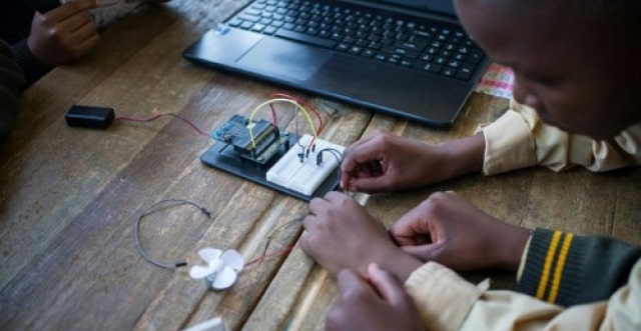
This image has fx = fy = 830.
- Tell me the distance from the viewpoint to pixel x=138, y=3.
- 51.4 in
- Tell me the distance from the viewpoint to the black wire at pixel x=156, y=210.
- 36.5 in
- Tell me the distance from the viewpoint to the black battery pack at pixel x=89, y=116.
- 41.3 in
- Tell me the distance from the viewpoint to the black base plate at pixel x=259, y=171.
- 38.1 in
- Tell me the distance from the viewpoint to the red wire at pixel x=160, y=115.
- 41.9 in
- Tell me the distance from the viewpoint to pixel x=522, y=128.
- 38.0 in
